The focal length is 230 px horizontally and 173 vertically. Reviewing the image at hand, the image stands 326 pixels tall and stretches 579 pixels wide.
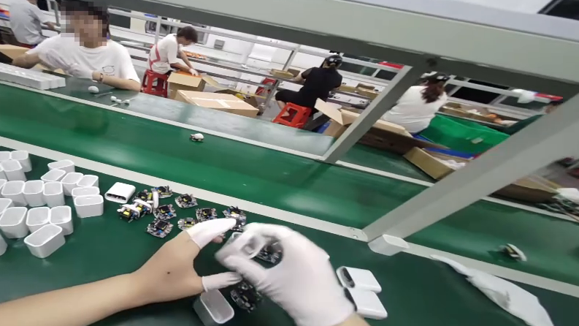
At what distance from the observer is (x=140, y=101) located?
908 mm

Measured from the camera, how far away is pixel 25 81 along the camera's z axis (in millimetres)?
612

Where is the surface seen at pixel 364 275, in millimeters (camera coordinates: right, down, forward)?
(113, 242, 443)

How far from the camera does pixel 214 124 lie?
2.985ft

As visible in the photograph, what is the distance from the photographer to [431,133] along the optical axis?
14.232 feet

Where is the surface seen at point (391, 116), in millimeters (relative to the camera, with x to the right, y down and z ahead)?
(1145, -755, 3730)

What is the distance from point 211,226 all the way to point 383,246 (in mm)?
413

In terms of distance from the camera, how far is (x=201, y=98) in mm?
1560

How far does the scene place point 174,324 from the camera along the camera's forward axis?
0.237 meters

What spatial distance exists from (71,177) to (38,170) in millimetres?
143

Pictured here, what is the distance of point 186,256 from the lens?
0.743 ft

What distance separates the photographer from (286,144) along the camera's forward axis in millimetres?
1008

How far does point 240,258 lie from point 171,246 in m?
0.084

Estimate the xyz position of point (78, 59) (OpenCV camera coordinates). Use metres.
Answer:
(-0.995, -0.704, 0.896)

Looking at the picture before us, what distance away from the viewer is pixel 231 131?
35.89 inches
